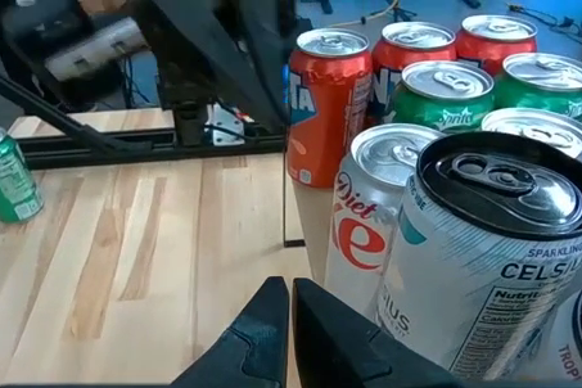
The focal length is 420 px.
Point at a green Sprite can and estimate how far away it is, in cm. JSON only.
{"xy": [443, 98], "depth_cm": 24.2}
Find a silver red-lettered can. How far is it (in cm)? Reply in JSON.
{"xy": [380, 159], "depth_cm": 20.1}
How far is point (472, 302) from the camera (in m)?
0.13
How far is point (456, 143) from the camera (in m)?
0.14
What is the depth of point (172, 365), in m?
0.42
